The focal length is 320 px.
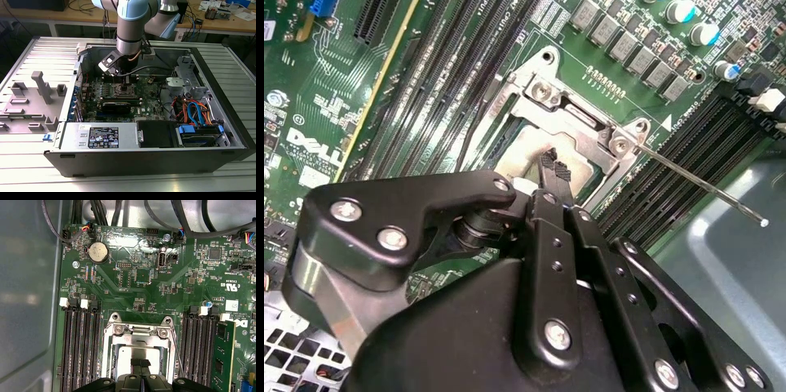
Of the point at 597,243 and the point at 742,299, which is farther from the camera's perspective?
the point at 742,299

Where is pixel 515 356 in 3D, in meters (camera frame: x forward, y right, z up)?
(0.063, -0.002, -0.032)

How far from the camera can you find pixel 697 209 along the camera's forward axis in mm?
180

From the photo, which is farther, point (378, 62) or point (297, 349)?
point (297, 349)

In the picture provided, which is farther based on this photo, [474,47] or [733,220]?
[733,220]

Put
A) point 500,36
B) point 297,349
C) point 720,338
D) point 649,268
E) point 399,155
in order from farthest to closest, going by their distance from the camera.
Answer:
point 297,349 > point 399,155 > point 500,36 > point 649,268 > point 720,338

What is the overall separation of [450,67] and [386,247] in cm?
9.9

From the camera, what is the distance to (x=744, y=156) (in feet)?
0.537

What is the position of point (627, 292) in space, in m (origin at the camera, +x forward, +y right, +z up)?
(0.086, 0.028, -0.026)

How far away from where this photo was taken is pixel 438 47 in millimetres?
136

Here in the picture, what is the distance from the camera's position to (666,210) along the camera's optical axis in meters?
0.178

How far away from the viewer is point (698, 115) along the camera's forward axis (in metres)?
0.155

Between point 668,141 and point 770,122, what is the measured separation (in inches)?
1.67

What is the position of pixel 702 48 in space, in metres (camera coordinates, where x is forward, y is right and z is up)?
(0.140, 0.078, 0.064)

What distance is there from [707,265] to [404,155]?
163mm

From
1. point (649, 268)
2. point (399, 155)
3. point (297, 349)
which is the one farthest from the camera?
point (297, 349)

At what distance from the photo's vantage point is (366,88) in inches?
5.72

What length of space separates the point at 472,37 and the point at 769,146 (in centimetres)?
15.3

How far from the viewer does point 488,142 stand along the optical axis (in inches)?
6.18

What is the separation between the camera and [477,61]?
0.139 m

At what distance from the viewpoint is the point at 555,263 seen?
0.281 ft

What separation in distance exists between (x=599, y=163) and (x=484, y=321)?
0.109m

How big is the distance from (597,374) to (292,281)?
71 millimetres
